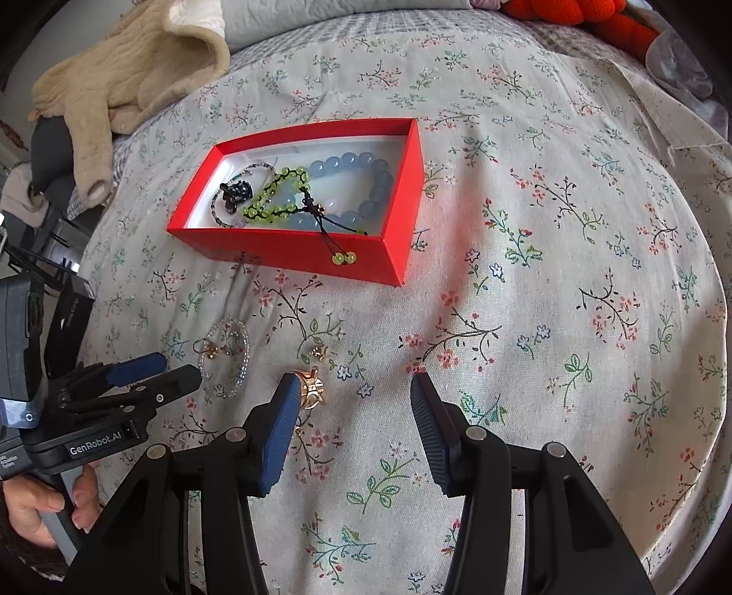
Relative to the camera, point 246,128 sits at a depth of 33 cm.
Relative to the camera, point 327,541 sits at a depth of 12 cm.
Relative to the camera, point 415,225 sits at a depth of 18 cm.
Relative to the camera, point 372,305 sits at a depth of 17 cm.
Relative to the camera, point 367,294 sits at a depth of 18 cm.
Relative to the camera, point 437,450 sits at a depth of 8 cm.
